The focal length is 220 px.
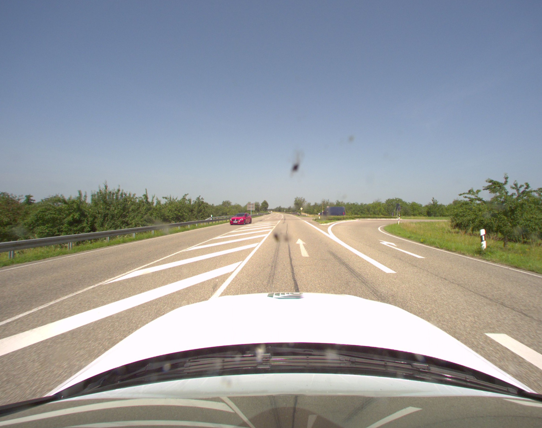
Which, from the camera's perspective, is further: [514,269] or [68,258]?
[68,258]

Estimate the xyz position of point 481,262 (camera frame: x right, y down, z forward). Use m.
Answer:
(6.85, 1.55, 6.76)

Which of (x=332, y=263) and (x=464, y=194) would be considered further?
(x=464, y=194)

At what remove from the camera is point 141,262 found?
713 cm

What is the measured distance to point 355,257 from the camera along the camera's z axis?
7.35 m

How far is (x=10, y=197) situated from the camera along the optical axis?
26.3 metres

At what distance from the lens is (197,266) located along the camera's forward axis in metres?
6.40

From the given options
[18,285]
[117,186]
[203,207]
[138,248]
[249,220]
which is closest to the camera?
[18,285]

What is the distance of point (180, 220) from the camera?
29.7 meters

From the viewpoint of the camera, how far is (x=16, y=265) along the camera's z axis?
7.37m

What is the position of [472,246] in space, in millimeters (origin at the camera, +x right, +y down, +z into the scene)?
(8408, 1347, 8685)

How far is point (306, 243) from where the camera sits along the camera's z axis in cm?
1047

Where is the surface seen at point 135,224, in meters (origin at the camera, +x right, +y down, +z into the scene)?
(-11.40, 0.89, 19.17)

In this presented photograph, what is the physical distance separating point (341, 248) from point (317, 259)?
2.62m

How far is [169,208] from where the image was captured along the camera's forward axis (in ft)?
87.3

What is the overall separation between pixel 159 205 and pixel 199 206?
31.0 ft

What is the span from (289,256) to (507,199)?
15.4 metres

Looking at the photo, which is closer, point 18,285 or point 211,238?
point 18,285

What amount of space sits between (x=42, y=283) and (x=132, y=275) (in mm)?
1823

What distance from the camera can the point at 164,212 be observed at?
2854cm

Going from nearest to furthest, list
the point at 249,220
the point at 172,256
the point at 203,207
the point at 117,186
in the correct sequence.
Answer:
the point at 172,256 → the point at 117,186 → the point at 249,220 → the point at 203,207

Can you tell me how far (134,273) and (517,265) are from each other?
1083 cm

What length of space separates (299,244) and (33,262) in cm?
968
